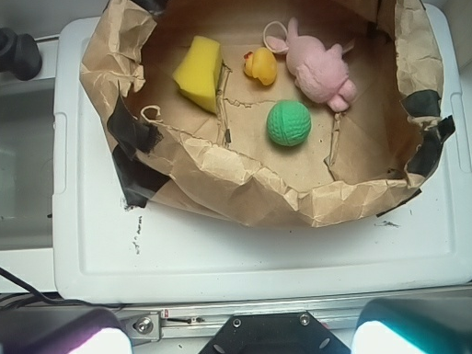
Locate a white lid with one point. x=273, y=257
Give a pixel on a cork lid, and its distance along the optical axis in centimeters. I can't find the cork lid in this picture.
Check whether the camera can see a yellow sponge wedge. yes
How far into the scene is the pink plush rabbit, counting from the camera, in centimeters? 25.8 centimeters
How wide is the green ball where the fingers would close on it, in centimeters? 3.9 centimeters
